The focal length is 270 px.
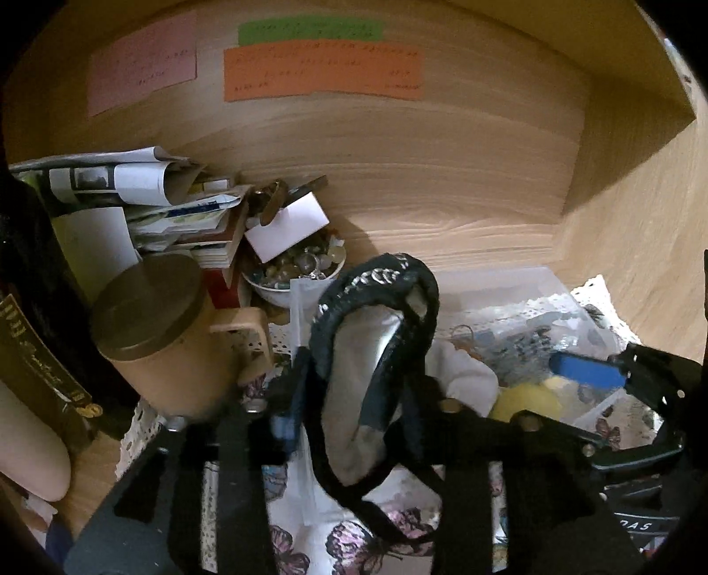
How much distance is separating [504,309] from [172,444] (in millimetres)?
324

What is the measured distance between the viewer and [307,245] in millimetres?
258

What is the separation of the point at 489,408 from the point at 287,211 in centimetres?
21.4

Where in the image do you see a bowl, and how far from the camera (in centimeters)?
(274, 294), 23.5 centimeters

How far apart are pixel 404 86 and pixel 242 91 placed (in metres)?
0.167

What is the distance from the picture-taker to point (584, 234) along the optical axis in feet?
1.083

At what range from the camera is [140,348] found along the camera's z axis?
103 millimetres

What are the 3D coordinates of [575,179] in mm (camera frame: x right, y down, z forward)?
(382, -184, 323)

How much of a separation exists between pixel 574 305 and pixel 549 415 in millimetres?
134

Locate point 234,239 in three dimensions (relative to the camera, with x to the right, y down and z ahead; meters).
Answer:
(-0.098, -0.038, 0.207)

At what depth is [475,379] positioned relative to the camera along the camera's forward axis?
5.88 inches

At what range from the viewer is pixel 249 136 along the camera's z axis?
0.761 ft

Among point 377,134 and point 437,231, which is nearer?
point 377,134

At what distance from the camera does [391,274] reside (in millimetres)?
105

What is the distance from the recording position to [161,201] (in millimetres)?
139

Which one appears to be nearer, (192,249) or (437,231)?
(192,249)

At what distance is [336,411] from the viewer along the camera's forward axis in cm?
10.8

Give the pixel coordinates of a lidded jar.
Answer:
(164, 335)

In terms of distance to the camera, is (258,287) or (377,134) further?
(377,134)

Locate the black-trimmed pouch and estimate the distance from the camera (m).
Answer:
(376, 353), 0.108 m

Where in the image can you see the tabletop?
(83,481)
